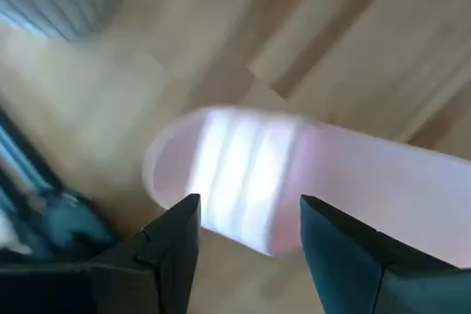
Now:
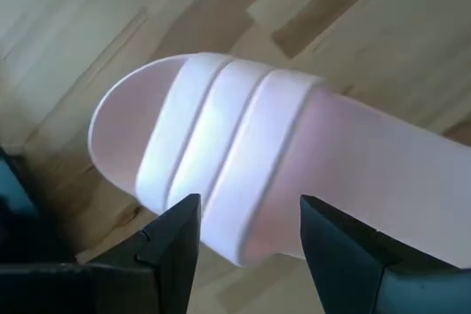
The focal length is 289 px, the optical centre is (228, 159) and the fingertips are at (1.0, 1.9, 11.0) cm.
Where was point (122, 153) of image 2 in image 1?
[174, 187]
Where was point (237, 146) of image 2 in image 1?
[252, 173]
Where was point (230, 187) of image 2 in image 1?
[251, 202]
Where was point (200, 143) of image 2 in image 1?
[226, 175]
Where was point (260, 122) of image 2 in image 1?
[266, 153]
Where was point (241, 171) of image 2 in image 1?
[257, 190]
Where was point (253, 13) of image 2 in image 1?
[254, 71]
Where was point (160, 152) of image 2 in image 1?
[199, 183]
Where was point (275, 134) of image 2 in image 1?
[278, 161]
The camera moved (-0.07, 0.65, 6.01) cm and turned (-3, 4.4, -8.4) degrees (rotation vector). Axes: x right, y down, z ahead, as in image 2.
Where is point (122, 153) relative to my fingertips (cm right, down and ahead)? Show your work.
Match in image 1: (174, 187)
Lens distortion: small
Corrected for the turn = (174, 187) rotated by (3, -4.4, 8.4) degrees = (148, 162)
Parallax in x = 148 − 122 = 26 px
Pixels from centre = 148 − 228 = -80 px
Depth = (focal length × move right − pixels from centre × move ahead) ÷ parallax = (289 × (-0.07) − (-80) × 6.01) ÷ 26 = (-20.23 − (-480.8)) ÷ 26 = 460.57 ÷ 26 = 17.7 cm
Right of the camera = (x − centre x) × depth ÷ focal length = (122 − 228) × 17.7 ÷ 289 = -6.5 cm
Down from the camera = (y − centre y) × depth ÷ focal length = (153 − 159) × 17.7 ÷ 289 = -0.4 cm
Offset = (right, down, depth) − fingertips = (-6.5, -0.4, 17.7) − (1.0, 1.9, 11.0) = (-7.5, -2.3, 6.7) cm
Between the fingers? no
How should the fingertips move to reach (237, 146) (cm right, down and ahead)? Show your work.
Match in image 1: (252, 173)
Lens distortion: small
Corrected for the turn = (252, 173) rotated by (3, -4.4, 8.4) degrees = (229, 160)
Parallax in y = 160 − 146 = 14 px
Pixels from centre = 160 − 159 = 1 px
Depth = (focal length × move down − pixels from centre × move ahead) ÷ parallax = (289 × 0.65 − 1 × 6.01) ÷ 14 = (187.85 − 6.01) ÷ 14 = 181.84 ÷ 14 = 13.0 cm
Right of the camera = (x − centre x) × depth ÷ focal length = (237 − 228) × 13.0 ÷ 289 = 0.4 cm
Down from the camera = (y − centre y) × depth ÷ focal length = (146 − 159) × 13.0 ÷ 289 = -0.6 cm
Offset = (right, down, depth) − fingertips = (0.4, -0.6, 13.0) − (1.0, 1.9, 11.0) = (-0.6, -2.5, 2.0) cm
Between the fingers? no
